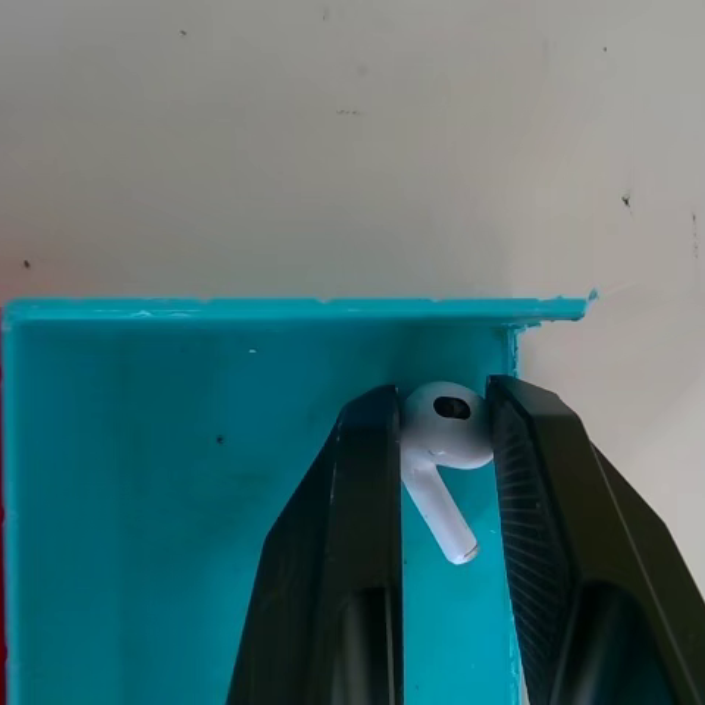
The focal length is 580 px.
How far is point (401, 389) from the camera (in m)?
0.112
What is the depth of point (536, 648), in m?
0.072
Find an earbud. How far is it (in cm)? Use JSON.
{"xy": [445, 429], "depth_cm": 9.8}
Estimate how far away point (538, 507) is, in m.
0.070
